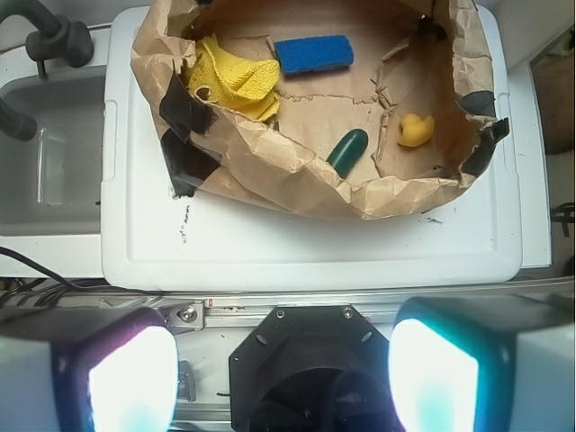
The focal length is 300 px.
Input: More than 200 millimeters between the camera and point (256, 211)?
Output: yes
Input: More than 200 millimeters between the camera and point (192, 325)?
Output: yes
Input: More than 150 millimeters between the camera and point (36, 283)?
Output: yes
Input: More than 500 millimeters between the camera and point (46, 287)?
Output: no
